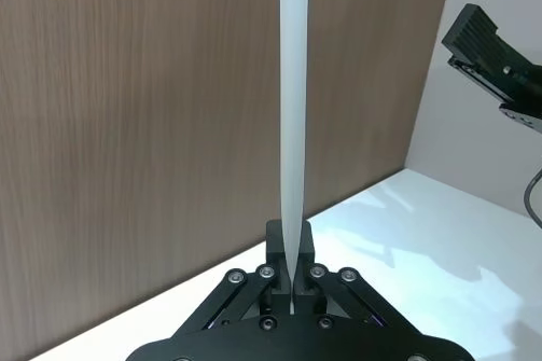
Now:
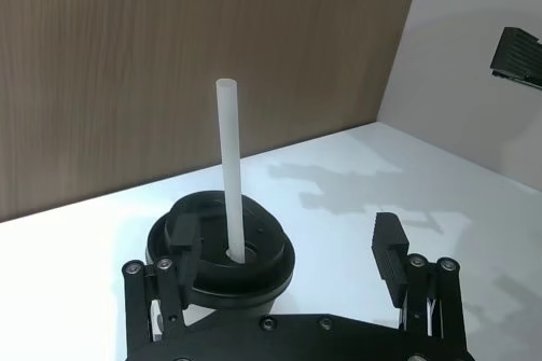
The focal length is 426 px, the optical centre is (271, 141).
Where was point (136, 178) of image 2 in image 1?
[161, 281]
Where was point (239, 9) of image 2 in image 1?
[259, 90]
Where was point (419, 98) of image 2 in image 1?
[450, 141]
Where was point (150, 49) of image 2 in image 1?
[167, 152]
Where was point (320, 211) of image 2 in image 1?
hidden
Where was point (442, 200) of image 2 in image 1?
[489, 266]
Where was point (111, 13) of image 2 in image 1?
[123, 127]
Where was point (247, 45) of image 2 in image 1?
[269, 124]
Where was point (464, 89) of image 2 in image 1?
[499, 132]
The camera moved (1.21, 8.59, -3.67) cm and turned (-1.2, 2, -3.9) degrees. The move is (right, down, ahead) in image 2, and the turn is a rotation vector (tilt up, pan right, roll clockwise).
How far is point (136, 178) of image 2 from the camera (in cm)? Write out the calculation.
Same point in image 1: (161, 281)
Lens distortion: small
With the camera's turn undone = (161, 281) rotated by (1.2, -2, 3.9) degrees = (137, 264)
Disparity in y = 264 - 178 = 86 px
Pixels from centre = 264 - 141 = 123 px
Depth = (focal length * move down - pixels from centre * move ahead) / disparity = (426 * 8.59 - 123 * (-3.67)) / 86 = (3659.34 - (-451.41)) / 86 = 4110.75 / 86 = 47.8 cm
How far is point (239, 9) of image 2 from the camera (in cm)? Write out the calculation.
Same point in image 1: (259, 90)
Lens distortion: small
With the camera's turn undone = (259, 90) rotated by (1.2, -2, 3.9) degrees = (248, 80)
Disparity in y = 80 - 9 = 71 px
Pixels from centre = 80 - 141 = -61 px
Depth = (focal length * move down - pixels from centre * move ahead) / disparity = (426 * 8.59 - (-61) * (-3.67)) / 71 = (3659.34 - 223.87) / 71 = 3435.47 / 71 = 48.4 cm
